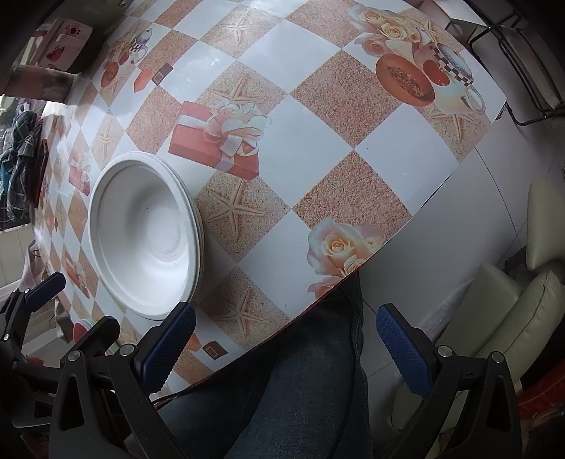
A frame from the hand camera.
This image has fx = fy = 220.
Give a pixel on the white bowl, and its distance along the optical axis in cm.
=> x=144, y=232, 17.3 centimetres
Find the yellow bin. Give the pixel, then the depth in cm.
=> Can't see any yellow bin.
